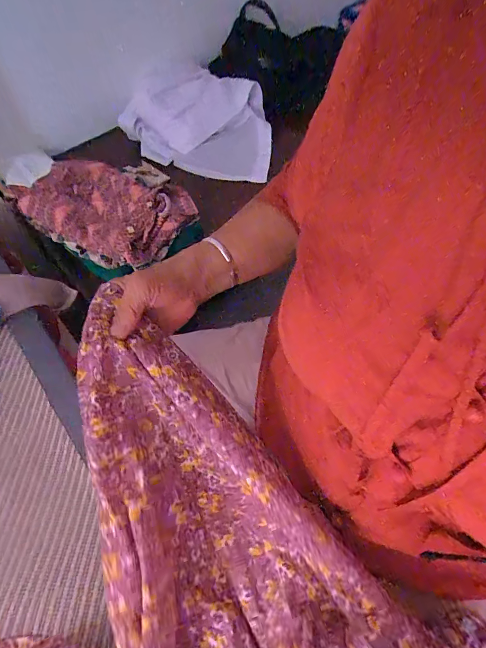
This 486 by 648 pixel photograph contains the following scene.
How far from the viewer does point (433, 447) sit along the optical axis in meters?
0.214

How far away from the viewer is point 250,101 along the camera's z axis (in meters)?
0.730

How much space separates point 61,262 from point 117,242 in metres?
0.125

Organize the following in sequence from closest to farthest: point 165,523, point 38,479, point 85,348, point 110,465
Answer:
point 110,465 < point 85,348 < point 165,523 < point 38,479

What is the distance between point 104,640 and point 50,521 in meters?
0.130

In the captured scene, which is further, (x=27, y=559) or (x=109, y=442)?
(x=27, y=559)

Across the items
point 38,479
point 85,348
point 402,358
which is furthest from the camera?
point 38,479

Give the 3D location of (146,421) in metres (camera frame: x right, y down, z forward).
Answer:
(-0.092, 0.093, 0.340)

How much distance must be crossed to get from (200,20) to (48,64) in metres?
0.256

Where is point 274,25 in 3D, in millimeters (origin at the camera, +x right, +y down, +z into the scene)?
(62, -586, 700)

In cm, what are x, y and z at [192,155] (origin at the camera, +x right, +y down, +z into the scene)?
(-10.4, -35.2, 74.4)

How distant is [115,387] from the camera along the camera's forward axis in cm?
32.6

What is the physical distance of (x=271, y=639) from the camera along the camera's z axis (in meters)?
0.336

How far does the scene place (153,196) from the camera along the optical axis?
0.591m

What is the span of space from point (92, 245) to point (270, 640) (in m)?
0.545

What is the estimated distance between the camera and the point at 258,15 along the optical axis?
66.2 cm

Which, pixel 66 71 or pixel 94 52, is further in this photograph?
pixel 66 71

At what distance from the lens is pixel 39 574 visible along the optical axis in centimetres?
37.3

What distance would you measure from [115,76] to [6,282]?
1.190ft

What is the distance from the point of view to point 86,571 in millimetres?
375

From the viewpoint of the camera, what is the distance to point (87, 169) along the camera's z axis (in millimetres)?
636

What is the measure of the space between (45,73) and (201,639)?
750 millimetres
